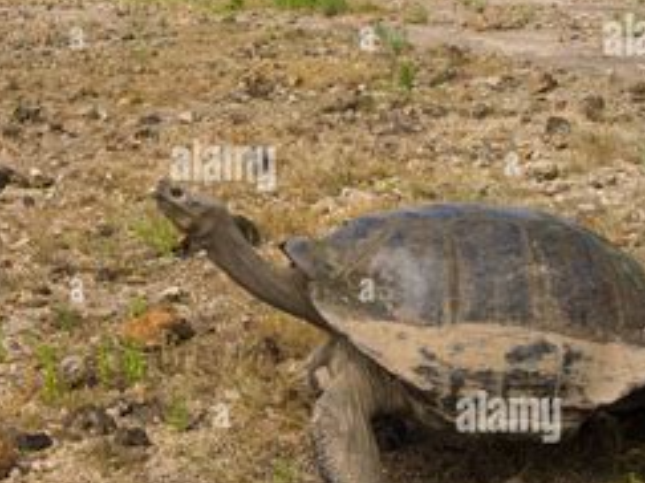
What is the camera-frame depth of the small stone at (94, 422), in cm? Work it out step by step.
Opposite edges: (66, 417), (117, 424)
Physical span parallel to the image plane ≈ 24.7 cm
Span in pixels = √((117 − 66)² + (424 − 417)²) = 51 px
Focal length ≈ 1250 px
Distance = focal length × physical span / span in pixels = 1250 × 24.7 / 51 = 605.4 cm
